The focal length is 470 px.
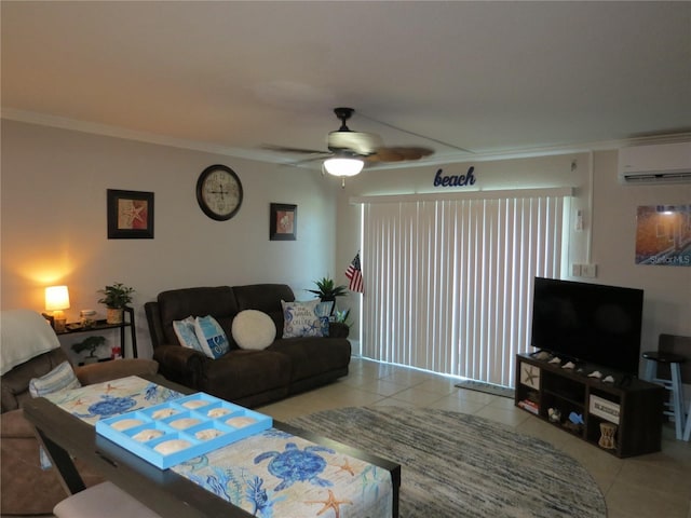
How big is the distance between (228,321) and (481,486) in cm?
287

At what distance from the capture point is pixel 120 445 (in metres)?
1.60

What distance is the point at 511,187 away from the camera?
4980mm

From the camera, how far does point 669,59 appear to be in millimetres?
2387

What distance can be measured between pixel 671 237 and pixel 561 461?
2160 millimetres

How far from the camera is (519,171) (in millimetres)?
4930

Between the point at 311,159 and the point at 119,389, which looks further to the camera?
the point at 311,159

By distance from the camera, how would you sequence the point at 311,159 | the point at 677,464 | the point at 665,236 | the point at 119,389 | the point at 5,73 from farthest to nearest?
the point at 311,159 > the point at 665,236 > the point at 677,464 > the point at 5,73 > the point at 119,389

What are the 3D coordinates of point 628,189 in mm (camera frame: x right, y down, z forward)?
(2550, -627, 4266)

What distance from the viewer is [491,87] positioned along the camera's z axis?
2.89m

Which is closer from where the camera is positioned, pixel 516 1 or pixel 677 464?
pixel 516 1

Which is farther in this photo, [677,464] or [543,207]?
[543,207]

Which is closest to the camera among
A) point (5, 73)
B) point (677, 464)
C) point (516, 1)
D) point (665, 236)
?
point (516, 1)

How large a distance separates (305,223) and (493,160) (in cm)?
244

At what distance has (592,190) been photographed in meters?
4.46

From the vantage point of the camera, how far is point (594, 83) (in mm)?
2760

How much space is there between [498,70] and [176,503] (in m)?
2.49

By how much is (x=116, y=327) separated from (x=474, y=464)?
3132mm

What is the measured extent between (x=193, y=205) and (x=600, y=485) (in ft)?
13.9

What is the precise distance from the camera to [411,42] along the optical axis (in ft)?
7.31

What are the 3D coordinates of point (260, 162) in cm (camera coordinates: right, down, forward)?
(-99, -113, 555)

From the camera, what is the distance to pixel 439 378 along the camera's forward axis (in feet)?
17.6

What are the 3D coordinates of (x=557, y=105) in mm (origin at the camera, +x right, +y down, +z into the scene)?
(1446, -1048, 3230)
